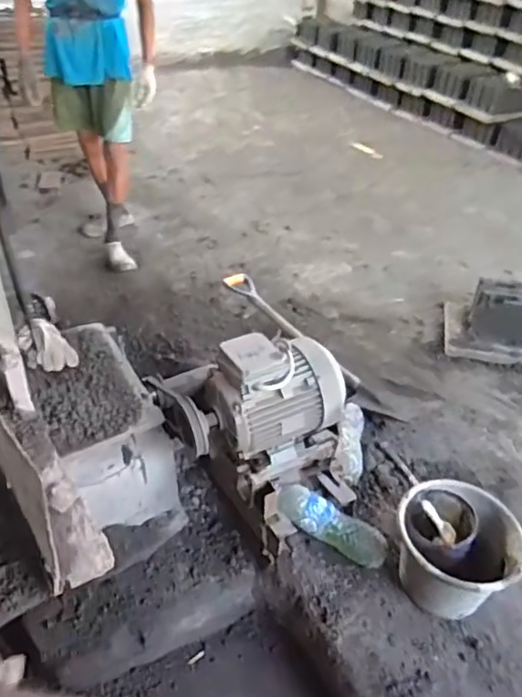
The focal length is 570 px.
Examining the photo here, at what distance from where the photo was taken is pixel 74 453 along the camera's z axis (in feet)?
3.841

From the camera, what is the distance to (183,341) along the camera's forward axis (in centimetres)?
193.1

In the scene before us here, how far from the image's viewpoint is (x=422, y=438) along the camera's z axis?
169.7 centimetres

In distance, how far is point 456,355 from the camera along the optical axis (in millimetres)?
1954

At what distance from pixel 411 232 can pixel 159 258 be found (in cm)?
104.2

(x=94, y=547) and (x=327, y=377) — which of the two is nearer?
(x=94, y=547)

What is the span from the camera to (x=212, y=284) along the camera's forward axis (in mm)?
2285

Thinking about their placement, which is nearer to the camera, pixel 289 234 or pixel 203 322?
pixel 203 322

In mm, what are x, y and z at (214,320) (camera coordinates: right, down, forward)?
(-165, -101, 2022)

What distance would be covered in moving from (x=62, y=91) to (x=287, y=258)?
1.067 meters

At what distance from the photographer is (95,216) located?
2479mm

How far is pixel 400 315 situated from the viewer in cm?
214.8

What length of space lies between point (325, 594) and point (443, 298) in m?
1.364

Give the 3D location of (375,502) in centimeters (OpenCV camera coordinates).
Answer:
(29.8, 40.1, 150.1)

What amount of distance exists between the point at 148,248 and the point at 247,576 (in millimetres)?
1345

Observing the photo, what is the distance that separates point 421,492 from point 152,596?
657mm

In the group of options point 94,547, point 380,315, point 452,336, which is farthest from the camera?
point 380,315

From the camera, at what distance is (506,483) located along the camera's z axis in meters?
1.569

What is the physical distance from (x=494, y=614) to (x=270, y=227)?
167.0cm

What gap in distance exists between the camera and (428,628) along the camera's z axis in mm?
1238

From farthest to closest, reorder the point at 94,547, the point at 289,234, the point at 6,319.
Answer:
the point at 289,234
the point at 6,319
the point at 94,547

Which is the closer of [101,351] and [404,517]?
[404,517]

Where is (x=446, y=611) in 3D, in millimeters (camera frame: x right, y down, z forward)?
(405, 573, 1267)
